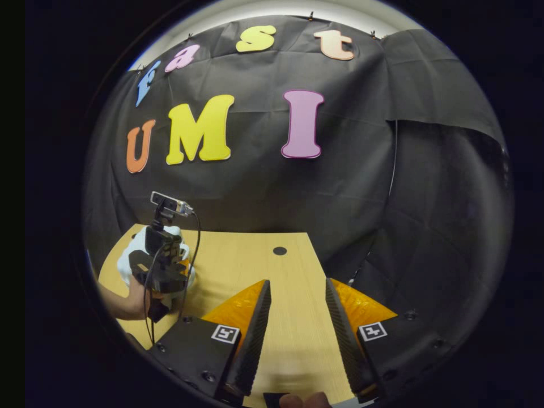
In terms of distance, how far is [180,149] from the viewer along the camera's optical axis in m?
0.723

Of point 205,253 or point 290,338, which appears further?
point 205,253

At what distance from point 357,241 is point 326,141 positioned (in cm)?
62.0

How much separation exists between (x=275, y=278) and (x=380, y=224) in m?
0.681

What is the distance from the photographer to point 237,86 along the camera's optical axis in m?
0.634

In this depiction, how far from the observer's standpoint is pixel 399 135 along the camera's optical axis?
0.722 m

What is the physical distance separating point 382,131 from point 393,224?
1.758ft

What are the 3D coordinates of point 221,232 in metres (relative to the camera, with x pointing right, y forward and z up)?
(-0.247, 0.869, -0.151)

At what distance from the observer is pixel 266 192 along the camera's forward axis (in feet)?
2.631

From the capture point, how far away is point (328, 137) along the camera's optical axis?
72.5 cm

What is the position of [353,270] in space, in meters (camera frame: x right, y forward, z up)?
(0.512, 1.021, -0.465)

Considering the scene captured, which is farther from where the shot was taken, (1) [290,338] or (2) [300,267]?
(2) [300,267]

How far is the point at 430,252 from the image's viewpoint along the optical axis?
556 millimetres

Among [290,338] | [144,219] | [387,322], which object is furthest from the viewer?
[144,219]

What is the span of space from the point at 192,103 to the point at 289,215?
0.743 m

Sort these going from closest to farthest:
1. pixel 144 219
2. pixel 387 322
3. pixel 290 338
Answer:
1. pixel 387 322
2. pixel 290 338
3. pixel 144 219

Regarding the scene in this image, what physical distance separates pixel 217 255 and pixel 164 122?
0.707m

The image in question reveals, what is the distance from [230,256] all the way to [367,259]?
2.634ft

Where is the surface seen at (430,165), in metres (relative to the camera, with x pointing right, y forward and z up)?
(0.667, 0.571, 0.213)

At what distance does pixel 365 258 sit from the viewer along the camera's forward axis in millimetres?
988

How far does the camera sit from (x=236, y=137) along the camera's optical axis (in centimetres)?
71.5

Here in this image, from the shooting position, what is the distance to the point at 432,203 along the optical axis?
57.3 centimetres
